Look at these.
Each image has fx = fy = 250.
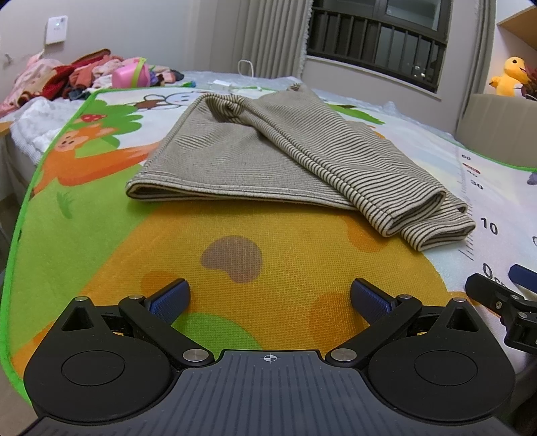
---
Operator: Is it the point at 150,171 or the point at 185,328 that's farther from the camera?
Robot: point at 150,171
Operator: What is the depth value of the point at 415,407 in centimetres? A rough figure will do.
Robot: 4
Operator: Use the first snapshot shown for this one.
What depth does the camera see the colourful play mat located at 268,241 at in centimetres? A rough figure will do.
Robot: 17
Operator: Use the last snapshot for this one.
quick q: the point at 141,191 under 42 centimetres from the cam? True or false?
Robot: true
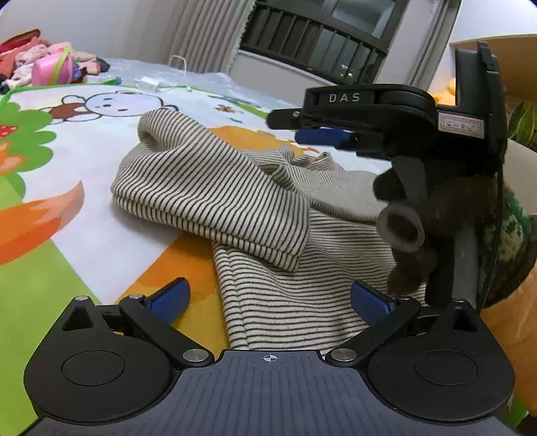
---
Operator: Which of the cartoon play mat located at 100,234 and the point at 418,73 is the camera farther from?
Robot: point at 418,73
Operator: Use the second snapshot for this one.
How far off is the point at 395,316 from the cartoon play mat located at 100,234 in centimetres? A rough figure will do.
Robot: 18
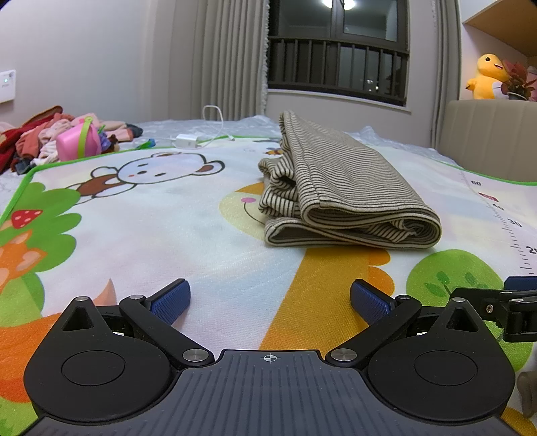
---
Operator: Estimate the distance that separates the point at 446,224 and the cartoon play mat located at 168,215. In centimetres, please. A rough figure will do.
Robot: 33
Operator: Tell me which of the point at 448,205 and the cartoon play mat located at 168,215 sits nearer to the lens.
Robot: cartoon play mat located at 168,215
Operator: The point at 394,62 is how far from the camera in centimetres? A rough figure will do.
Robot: 169
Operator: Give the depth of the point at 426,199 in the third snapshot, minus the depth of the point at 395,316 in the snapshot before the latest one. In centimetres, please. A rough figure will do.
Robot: 25
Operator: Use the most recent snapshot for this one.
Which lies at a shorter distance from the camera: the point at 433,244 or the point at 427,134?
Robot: point at 433,244
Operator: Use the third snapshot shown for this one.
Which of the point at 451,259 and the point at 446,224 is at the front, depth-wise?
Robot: point at 451,259
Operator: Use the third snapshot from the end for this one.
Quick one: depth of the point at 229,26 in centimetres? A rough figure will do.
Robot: 175
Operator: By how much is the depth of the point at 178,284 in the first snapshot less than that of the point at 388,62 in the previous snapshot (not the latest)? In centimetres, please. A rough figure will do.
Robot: 157
